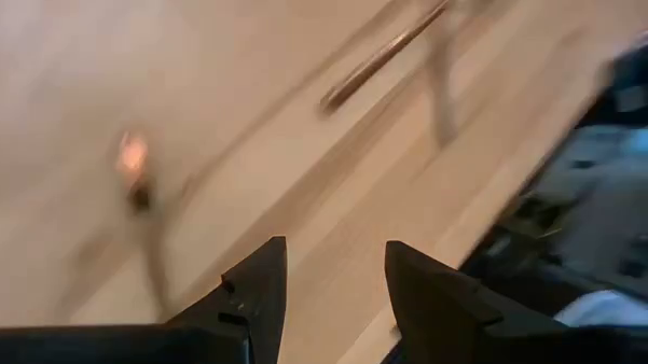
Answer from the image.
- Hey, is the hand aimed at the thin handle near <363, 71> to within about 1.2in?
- No
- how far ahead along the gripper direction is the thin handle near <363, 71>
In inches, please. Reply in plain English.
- To be level with the thin handle near <363, 71>, the gripper must still advance 5.9in.
